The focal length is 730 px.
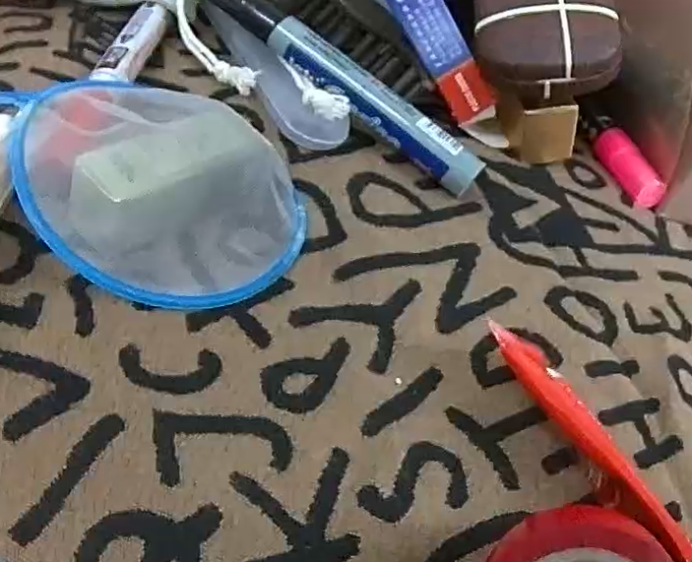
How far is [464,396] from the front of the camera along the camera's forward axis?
20.5 cm

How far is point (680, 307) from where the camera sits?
0.27 m

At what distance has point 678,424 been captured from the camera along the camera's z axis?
21.6 centimetres

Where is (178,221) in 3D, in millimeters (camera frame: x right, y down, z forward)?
(-47, -17, 203)

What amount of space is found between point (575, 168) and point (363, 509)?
217 mm

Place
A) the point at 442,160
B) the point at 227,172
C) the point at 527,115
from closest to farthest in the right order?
the point at 227,172 < the point at 442,160 < the point at 527,115

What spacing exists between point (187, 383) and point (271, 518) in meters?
0.04

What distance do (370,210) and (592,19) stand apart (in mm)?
124

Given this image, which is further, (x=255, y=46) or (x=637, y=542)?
(x=255, y=46)

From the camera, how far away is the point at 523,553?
12.1 centimetres

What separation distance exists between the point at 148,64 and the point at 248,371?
6.13 inches

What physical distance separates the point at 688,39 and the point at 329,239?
0.688 feet

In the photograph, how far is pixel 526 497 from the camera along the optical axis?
0.18 meters

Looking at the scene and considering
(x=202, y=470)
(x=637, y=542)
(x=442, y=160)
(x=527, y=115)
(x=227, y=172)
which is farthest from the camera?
(x=527, y=115)

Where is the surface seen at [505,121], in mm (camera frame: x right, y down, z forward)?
(67, -71, 311)

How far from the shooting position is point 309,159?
269 millimetres

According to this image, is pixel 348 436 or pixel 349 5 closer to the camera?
pixel 348 436

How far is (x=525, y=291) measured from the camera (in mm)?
247

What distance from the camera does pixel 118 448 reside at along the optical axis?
161 millimetres

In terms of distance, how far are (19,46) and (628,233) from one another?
0.869ft

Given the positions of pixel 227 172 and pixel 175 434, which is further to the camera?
pixel 227 172

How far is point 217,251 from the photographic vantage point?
21.1 centimetres

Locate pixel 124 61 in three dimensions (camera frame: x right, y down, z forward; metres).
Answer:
(-0.082, -0.082, 0.254)
